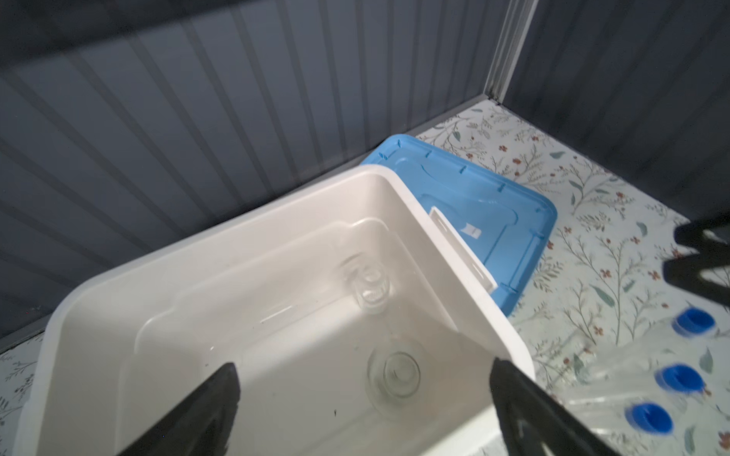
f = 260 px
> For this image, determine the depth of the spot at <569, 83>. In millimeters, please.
That's 525 mm.
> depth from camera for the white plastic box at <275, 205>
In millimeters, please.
It's roughly 259 mm from the lens.
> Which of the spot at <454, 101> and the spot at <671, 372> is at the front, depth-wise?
Closer: the spot at <671, 372>
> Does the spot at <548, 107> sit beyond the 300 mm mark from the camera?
Yes
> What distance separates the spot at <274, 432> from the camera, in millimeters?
I'd estimate 302 mm.
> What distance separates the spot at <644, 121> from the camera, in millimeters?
Roughly 456 mm.
